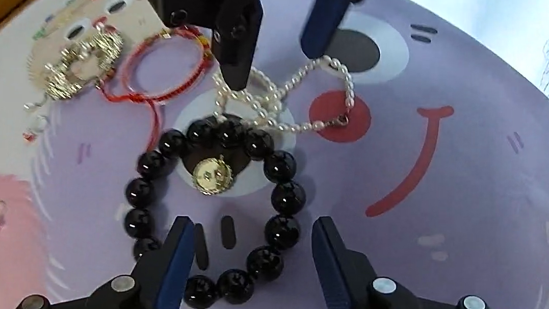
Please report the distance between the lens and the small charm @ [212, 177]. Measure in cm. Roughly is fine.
~15 cm.
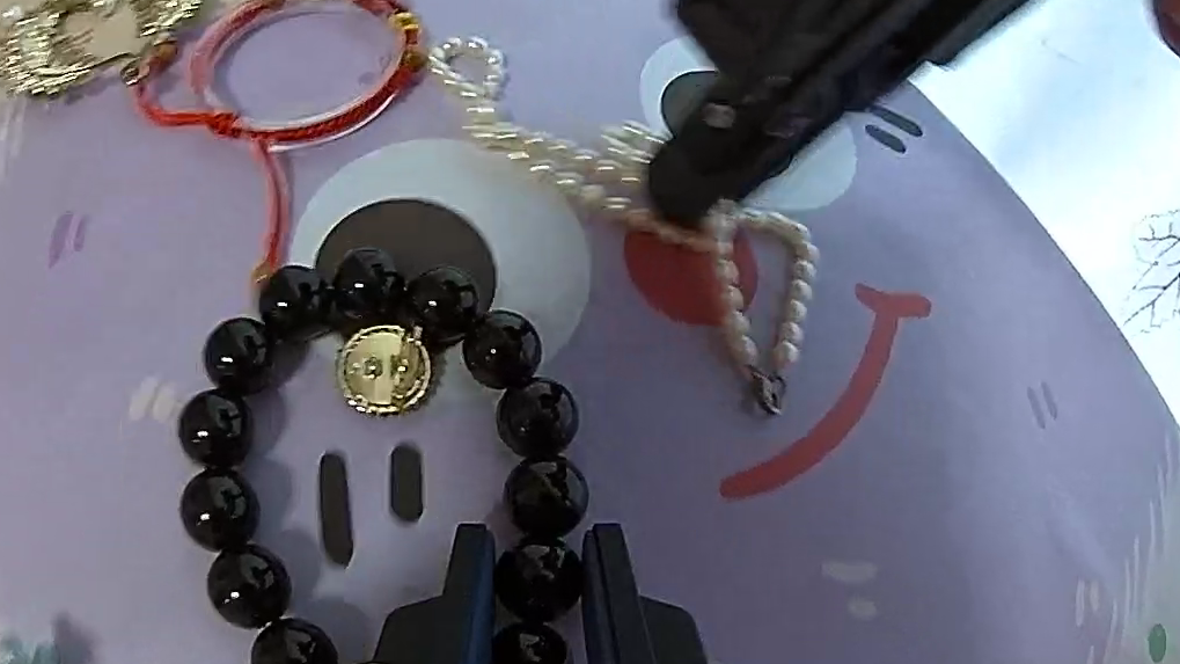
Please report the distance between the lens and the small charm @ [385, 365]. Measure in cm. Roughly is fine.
~14 cm.
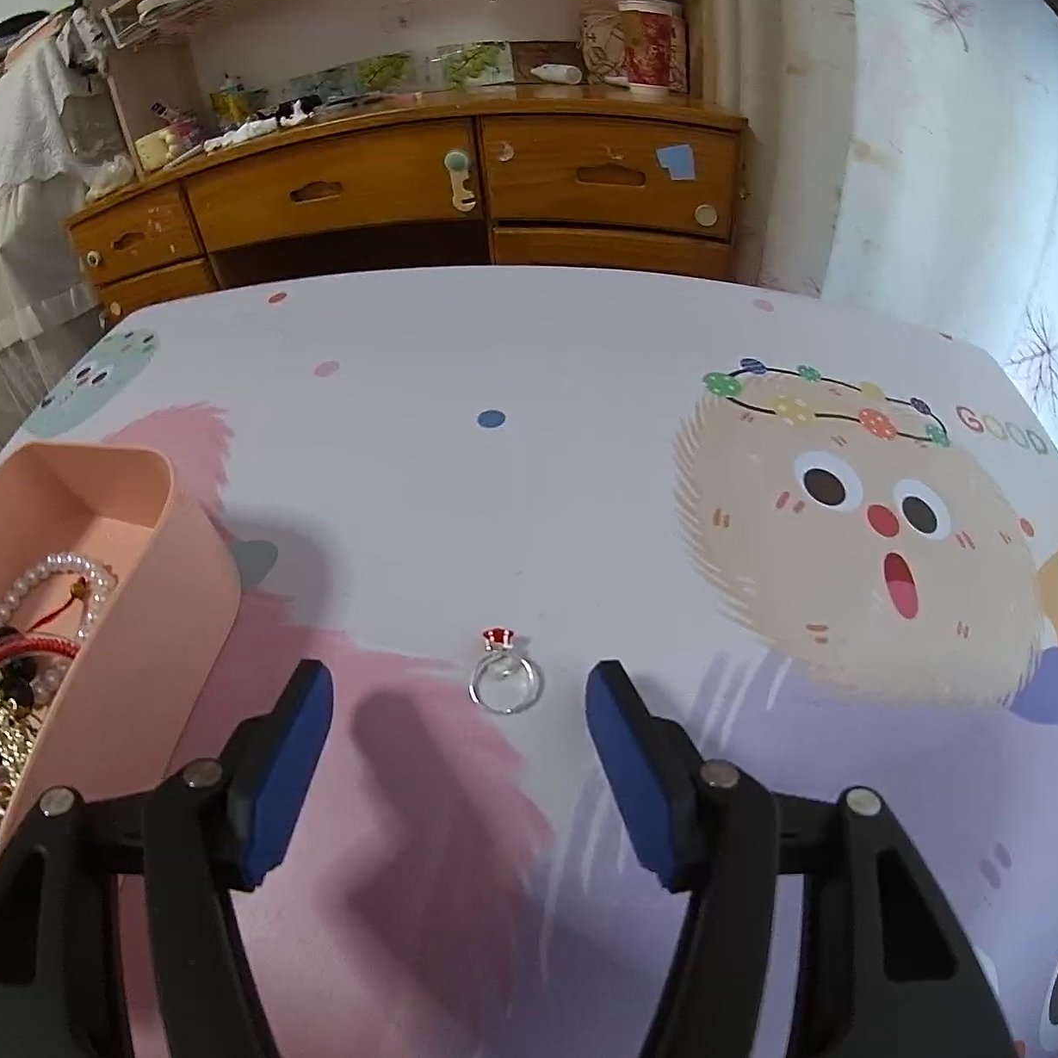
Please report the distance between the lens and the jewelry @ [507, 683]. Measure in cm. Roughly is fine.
~13 cm.
